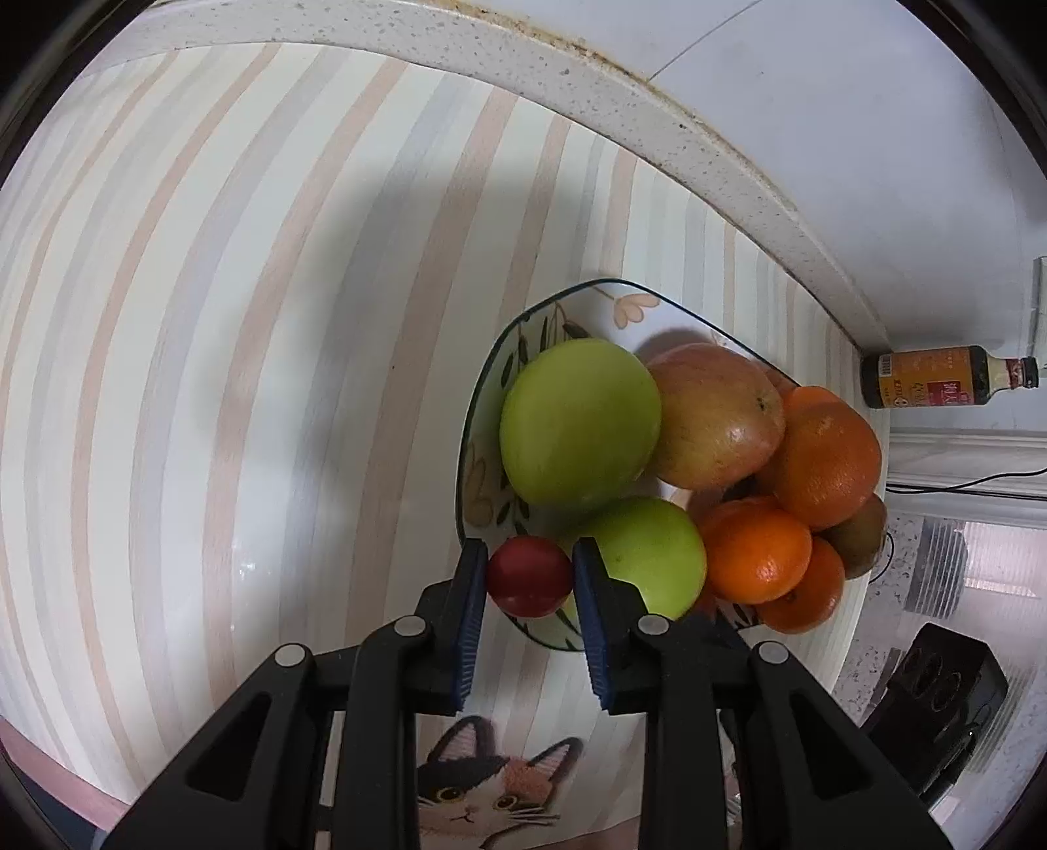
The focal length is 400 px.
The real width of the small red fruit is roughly 2.6 cm.
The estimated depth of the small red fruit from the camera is 11.3 cm.
